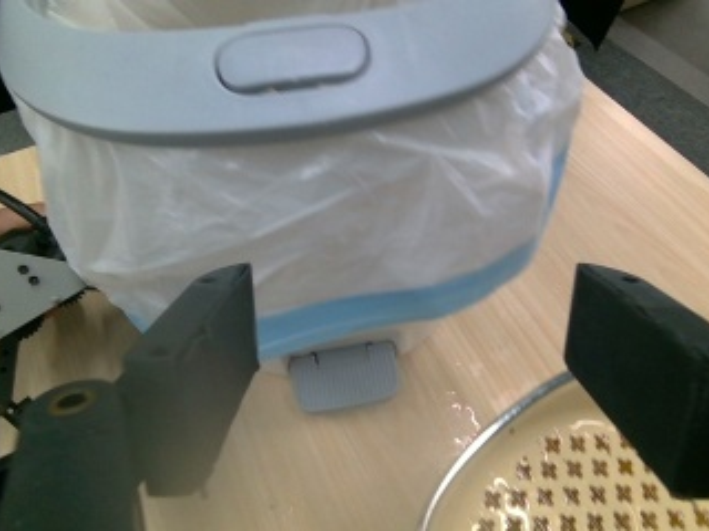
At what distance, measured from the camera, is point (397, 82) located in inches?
5.09

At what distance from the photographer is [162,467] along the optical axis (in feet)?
0.237

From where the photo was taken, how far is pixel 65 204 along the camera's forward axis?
152 mm

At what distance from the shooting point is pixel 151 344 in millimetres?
72

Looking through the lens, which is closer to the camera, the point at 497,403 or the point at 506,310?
the point at 497,403

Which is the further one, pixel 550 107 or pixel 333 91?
pixel 550 107

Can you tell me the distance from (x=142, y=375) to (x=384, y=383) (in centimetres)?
25.0

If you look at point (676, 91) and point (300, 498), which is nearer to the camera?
point (300, 498)

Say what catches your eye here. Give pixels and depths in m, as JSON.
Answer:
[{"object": "plastic liner", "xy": [289, 222], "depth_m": 0.146}, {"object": "pedal", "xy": [344, 372], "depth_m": 0.311}]

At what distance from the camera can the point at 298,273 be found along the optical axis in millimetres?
165

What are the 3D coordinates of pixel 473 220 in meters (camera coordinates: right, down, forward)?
(0.039, -0.015, 0.157)

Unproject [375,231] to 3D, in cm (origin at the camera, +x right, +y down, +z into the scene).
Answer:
(0.7, -1.1, 15.9)

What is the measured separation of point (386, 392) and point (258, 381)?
9.6cm

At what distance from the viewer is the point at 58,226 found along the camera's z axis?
0.163 meters

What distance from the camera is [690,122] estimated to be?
1371 millimetres

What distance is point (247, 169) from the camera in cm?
13.5

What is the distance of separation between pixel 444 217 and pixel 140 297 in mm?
111

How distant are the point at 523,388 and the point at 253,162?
0.884ft
